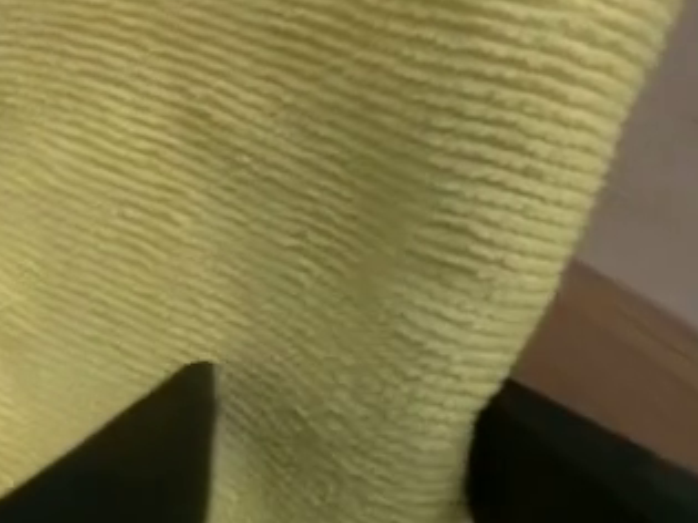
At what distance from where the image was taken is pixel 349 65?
0.294 ft

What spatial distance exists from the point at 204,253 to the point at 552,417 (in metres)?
0.052

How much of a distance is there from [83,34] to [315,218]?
44 mm

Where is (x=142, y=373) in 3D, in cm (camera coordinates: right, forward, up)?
(-3.2, 10.9, -1.7)

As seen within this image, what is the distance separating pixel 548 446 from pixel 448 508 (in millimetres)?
25

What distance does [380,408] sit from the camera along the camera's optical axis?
0.094 metres

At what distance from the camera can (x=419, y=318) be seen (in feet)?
0.297

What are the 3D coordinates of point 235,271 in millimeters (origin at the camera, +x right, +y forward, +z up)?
(-16, 102, -1)

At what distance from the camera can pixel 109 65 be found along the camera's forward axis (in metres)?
0.101

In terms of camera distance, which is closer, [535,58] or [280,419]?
[535,58]

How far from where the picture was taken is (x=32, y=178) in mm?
109

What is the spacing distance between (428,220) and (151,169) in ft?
0.137

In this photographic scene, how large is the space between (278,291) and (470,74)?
39 millimetres

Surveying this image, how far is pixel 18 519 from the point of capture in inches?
2.29

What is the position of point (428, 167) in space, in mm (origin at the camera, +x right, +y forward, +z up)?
(9, 87, 11)

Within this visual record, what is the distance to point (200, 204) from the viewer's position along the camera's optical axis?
10.2 cm

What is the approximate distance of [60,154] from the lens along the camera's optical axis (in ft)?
0.347

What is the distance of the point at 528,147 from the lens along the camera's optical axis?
0.083 meters

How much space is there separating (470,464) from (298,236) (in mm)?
38
